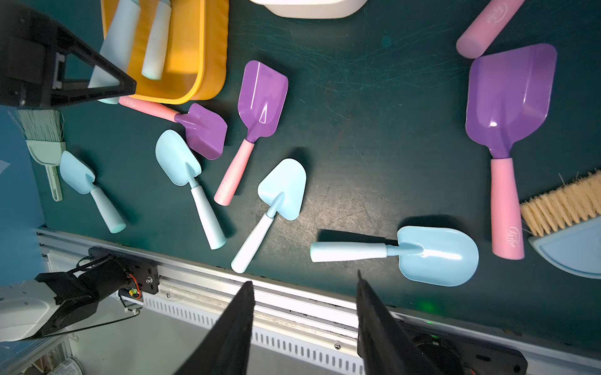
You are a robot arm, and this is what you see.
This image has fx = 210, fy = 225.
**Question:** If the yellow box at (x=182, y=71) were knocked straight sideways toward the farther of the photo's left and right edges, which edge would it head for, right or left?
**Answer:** right

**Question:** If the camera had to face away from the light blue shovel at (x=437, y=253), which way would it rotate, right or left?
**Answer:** left

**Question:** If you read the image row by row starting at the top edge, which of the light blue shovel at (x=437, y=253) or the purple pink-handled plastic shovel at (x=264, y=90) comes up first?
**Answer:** the purple pink-handled plastic shovel

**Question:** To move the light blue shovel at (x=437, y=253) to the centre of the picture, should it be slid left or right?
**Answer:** left

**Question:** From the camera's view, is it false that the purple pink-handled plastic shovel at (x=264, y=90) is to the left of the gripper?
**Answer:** no

